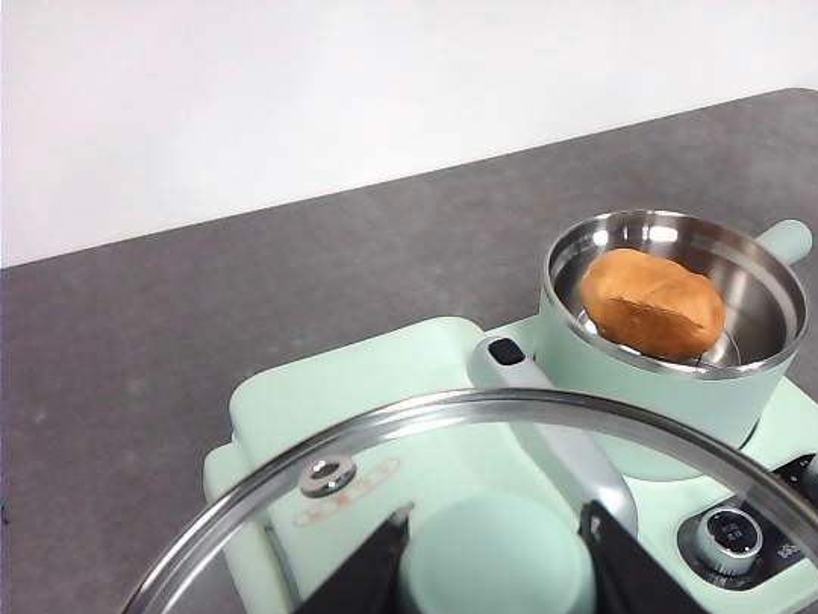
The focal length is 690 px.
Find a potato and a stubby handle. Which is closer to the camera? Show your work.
Potato: at (661, 310), depth ≈ 41.6 cm
Stubby handle: at (785, 238), depth ≈ 49.1 cm
Comparison: 41.6 < 49.1
Closer: potato
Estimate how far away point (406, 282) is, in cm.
62.8
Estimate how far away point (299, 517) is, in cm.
34.7
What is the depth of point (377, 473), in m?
0.358
